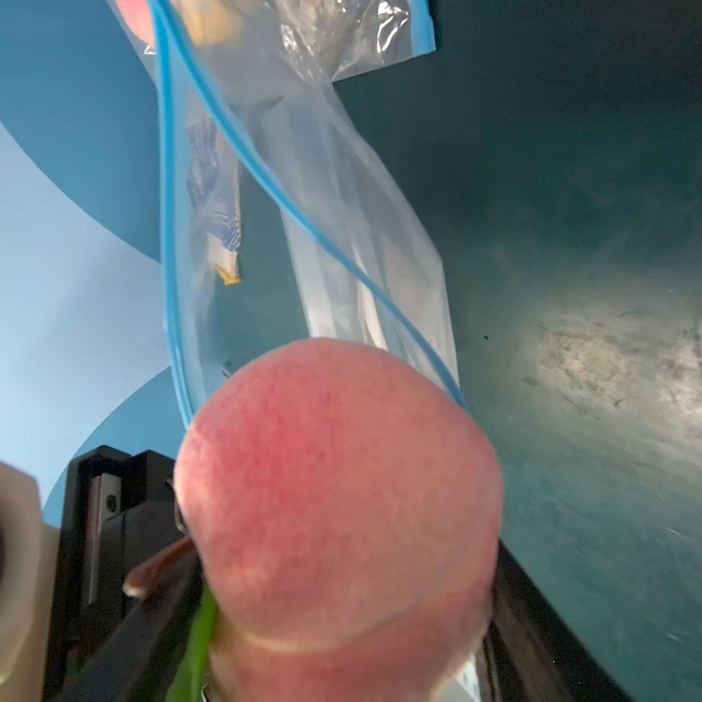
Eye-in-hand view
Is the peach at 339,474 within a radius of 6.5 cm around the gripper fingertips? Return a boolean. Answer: true
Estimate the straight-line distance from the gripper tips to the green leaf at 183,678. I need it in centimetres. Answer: 3.7
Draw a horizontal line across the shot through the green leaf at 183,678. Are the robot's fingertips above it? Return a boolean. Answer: true
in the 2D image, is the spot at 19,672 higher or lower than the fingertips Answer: lower
